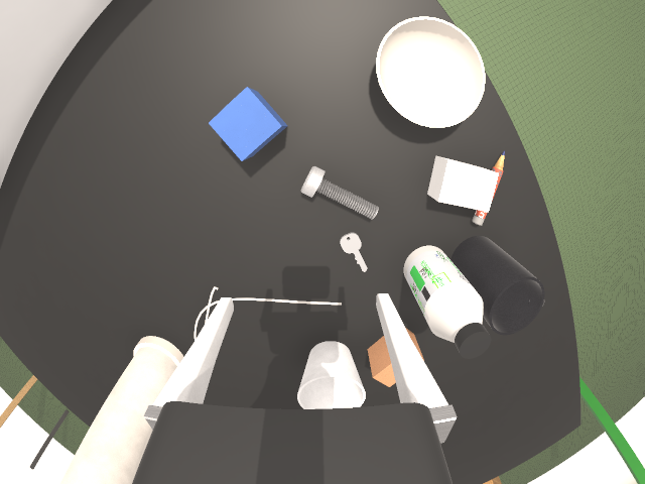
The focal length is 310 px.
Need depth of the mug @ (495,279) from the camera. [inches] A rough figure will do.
10 inches

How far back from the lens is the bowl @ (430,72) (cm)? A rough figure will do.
27 centimetres

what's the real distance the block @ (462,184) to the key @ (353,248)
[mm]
141 millimetres

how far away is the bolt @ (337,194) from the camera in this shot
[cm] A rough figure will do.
31 centimetres

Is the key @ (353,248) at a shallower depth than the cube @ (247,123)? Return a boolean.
False

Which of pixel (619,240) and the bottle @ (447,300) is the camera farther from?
Pixel (619,240)

